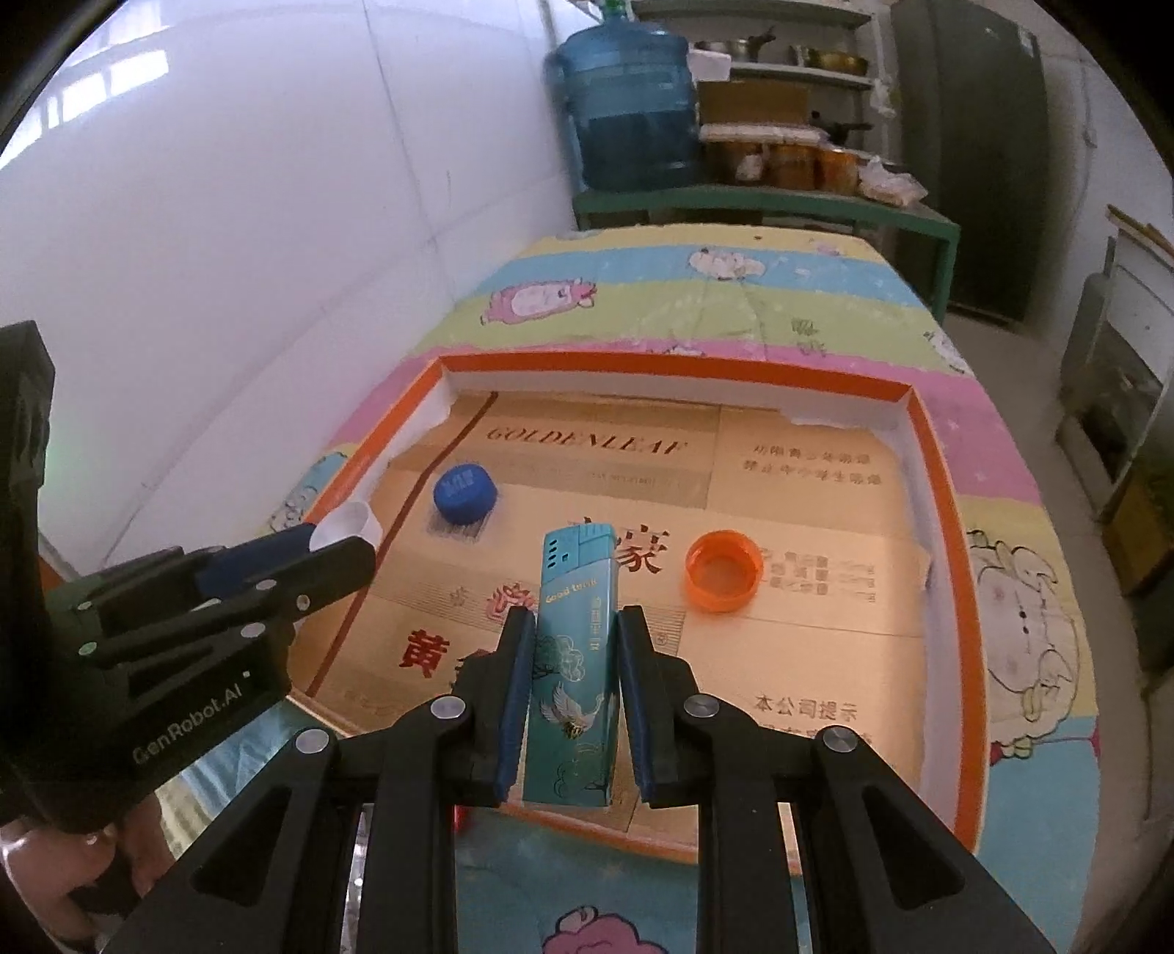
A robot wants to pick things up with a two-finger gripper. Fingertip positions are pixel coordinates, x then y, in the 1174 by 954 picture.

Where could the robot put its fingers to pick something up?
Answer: [[428, 482], [517, 525]]

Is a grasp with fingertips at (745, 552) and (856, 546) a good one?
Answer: No

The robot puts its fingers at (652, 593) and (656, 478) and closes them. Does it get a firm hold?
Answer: No

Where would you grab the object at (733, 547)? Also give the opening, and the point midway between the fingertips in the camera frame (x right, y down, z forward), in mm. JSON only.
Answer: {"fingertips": [[660, 567], [786, 586]], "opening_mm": 52, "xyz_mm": [56, 30, 170]}

